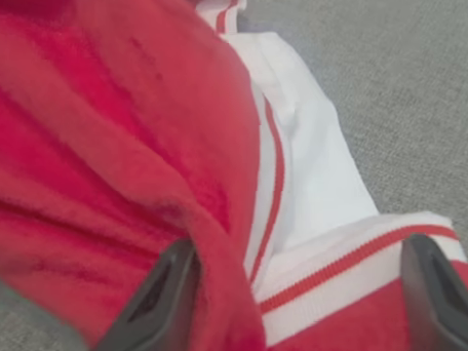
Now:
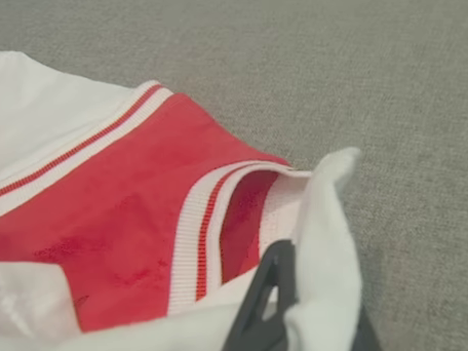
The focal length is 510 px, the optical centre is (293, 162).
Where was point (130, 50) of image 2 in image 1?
out of view
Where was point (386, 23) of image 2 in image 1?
out of view
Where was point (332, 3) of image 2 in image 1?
out of view
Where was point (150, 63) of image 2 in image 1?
out of view
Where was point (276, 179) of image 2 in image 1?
out of view
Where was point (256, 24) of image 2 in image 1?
out of view
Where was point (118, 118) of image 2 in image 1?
out of view
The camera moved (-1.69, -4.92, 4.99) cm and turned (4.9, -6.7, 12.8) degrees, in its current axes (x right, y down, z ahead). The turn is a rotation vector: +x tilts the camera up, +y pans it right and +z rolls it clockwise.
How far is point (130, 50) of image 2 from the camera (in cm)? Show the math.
Same point in image 1: out of view, so can't triangulate
Estimated depth ≈ 24.9 cm
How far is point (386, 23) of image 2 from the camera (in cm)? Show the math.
Same point in image 1: out of view, so can't triangulate
Estimated depth ≈ 22.6 cm
